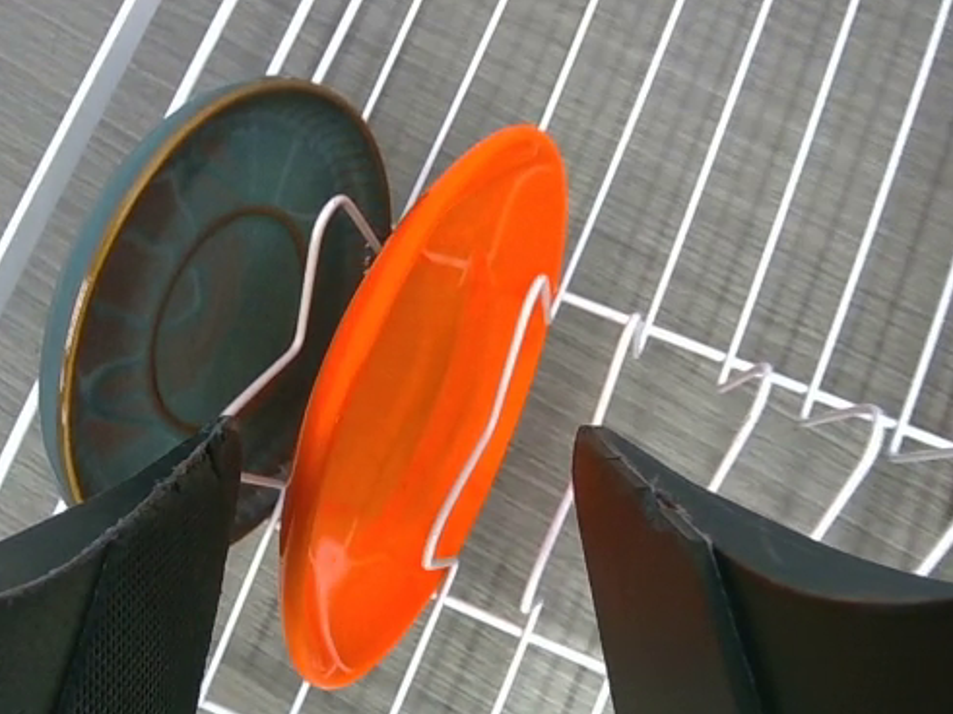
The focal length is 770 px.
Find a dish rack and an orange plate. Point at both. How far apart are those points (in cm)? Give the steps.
Dish rack: pixel (785, 78), depth ≈ 29.3 cm
Orange plate: pixel (410, 379), depth ≈ 19.4 cm
Offset across the image ≈ 18.2 cm
Depth offset = 29.3 - 19.4 = 9.9 cm
Distance = √(offset across the image² + depth offset²) = √(18.2² + 9.9²) = 20.7 cm
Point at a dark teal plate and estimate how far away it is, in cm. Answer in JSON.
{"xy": [177, 297], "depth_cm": 19.0}
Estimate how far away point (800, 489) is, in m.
0.27
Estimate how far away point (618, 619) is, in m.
0.12
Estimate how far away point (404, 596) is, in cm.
22.1
